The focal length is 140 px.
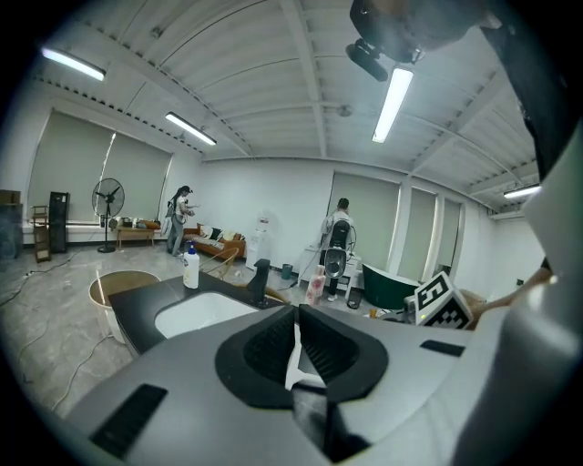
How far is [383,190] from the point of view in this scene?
101.57 inches

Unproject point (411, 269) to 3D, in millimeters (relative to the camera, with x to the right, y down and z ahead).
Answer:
(2595, 798, 2417)

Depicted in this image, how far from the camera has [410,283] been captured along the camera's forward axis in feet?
6.236

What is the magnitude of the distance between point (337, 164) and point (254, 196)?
204.5 centimetres

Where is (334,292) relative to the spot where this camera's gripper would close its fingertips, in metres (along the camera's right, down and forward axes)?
(0.675, 0.917, 1.991)

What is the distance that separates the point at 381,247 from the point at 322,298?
1.685 meters

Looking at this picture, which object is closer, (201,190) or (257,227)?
(257,227)

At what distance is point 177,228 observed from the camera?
2.357 metres

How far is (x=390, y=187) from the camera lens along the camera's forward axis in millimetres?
2543

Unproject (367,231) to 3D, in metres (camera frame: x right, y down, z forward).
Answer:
(1.563, -0.043, 2.679)

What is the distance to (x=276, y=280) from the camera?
2.555 metres

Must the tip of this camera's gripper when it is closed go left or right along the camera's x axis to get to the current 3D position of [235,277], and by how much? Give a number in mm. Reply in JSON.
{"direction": "left", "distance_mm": 1055}

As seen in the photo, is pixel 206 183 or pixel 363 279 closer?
pixel 363 279

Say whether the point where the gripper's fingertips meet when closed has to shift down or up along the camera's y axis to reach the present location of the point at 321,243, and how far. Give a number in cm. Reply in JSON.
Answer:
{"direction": "down", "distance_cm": 12.2}

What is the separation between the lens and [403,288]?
1.869 metres

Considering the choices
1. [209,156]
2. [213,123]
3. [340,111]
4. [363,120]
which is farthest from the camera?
[209,156]

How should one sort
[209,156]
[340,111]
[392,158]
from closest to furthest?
[340,111] → [392,158] → [209,156]

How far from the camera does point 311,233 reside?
9.478ft

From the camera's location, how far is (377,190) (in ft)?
8.570

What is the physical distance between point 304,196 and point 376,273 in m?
2.071

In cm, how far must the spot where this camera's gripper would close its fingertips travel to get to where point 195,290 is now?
58.6

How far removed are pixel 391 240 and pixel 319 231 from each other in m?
1.584

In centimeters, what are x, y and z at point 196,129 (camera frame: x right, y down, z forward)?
(-169.3, -182.5, 175.5)

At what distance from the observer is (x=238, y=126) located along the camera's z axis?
2178 mm

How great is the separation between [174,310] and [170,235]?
3165 millimetres

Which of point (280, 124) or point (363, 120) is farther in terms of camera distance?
point (280, 124)

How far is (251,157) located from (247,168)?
0.350m
